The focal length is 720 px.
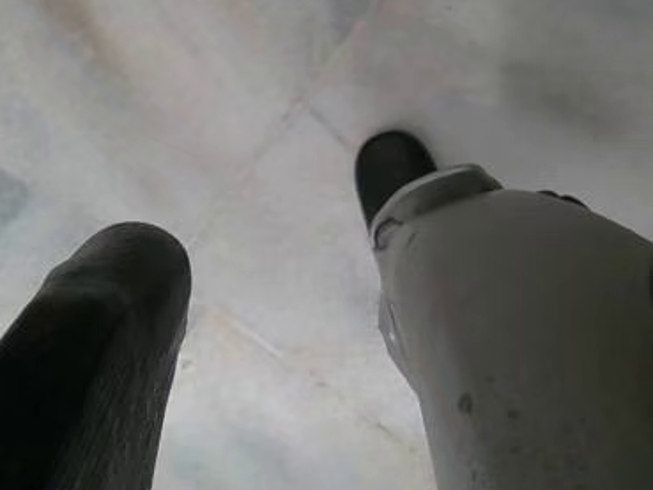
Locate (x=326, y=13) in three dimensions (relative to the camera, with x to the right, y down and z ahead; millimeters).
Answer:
(0, -172, 530)

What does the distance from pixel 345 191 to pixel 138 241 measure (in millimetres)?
470

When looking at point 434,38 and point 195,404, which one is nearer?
point 434,38

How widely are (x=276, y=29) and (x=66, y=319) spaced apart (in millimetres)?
491

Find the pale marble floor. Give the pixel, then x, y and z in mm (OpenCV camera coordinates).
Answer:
[68,7], at (-193, -178, 544)

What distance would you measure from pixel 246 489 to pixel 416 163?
31.4cm

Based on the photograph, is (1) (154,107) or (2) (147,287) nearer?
(2) (147,287)

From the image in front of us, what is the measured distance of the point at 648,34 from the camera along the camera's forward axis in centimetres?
51.5

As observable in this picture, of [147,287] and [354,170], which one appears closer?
[147,287]

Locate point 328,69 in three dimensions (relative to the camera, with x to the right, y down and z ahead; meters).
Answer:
(0.001, -0.132, 0.540)

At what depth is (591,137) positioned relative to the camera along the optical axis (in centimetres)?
53.7

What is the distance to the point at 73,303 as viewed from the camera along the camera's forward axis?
0.251 feet

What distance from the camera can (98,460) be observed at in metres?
0.070

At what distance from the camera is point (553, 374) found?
0.109 m

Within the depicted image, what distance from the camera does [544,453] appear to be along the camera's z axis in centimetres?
10.1

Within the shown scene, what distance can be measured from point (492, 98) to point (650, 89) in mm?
119

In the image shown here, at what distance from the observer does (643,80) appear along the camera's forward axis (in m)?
0.524

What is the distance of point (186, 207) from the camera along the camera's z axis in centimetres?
57.4
